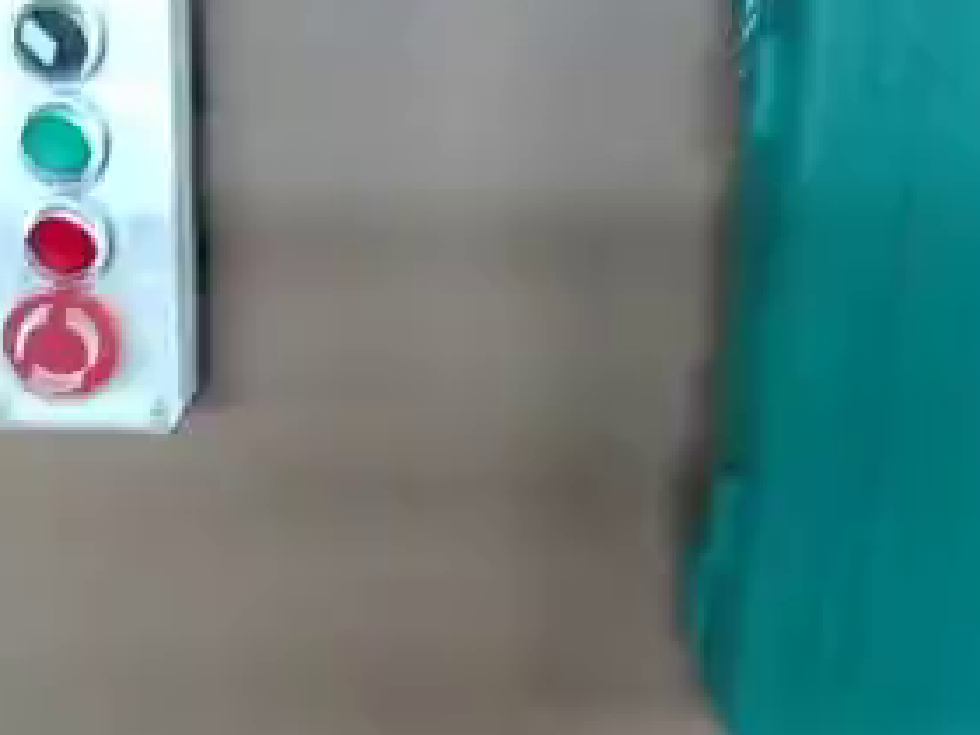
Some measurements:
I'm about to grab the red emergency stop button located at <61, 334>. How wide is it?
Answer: Roughly 3.9 centimetres.
